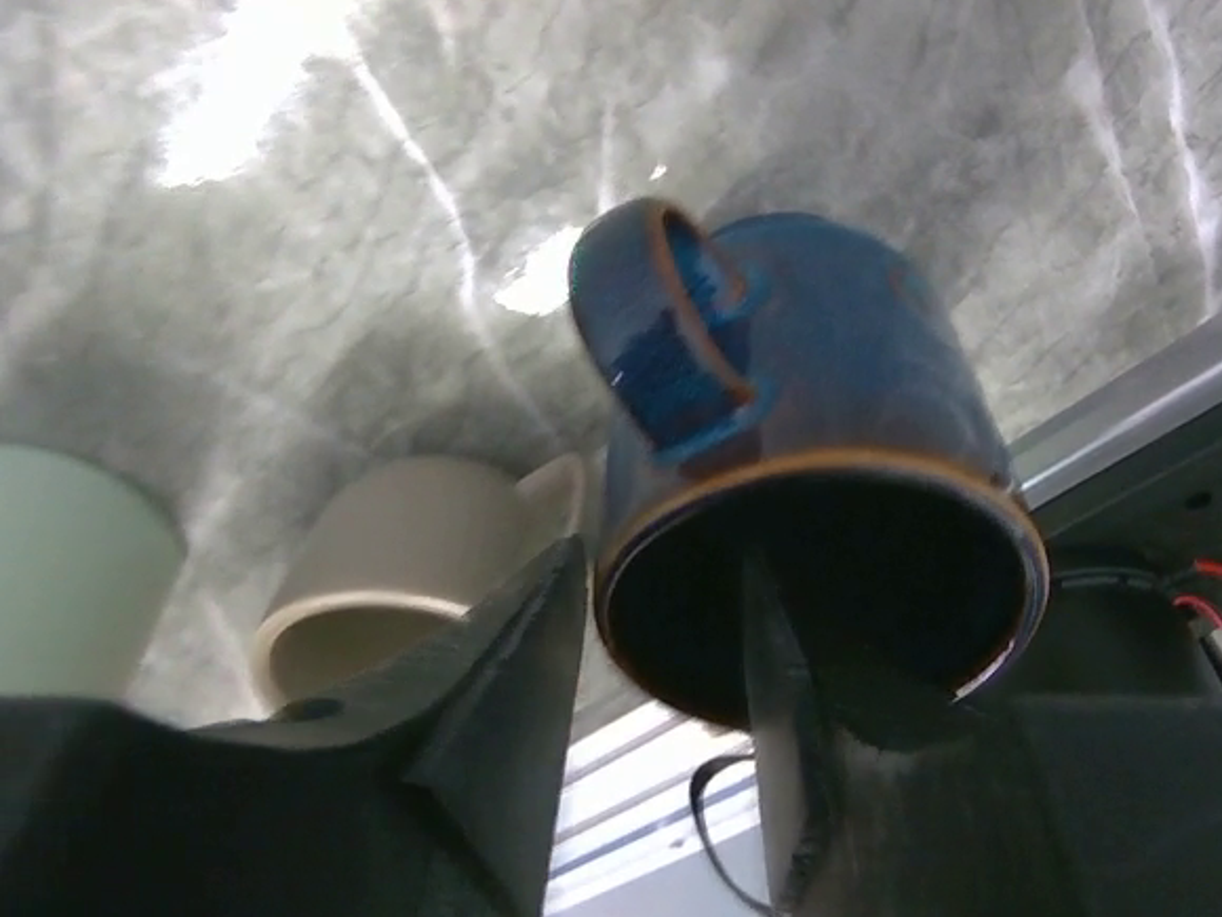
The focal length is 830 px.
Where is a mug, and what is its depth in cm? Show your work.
Location: (414, 544)
Opposite edges: (256, 636), (575, 456)
Span in pixels = √((575 - 256)² + (636 - 456)²) = 366 px
Real span ≈ 7.9 cm
Depth = focal length · real span / span in pixels = 830 · 7.9 / 366 = 17.9 cm
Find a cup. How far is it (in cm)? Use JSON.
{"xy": [91, 555], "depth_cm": 19.5}
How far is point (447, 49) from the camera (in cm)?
14.2
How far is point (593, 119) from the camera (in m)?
0.150
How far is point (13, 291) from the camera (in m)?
0.173
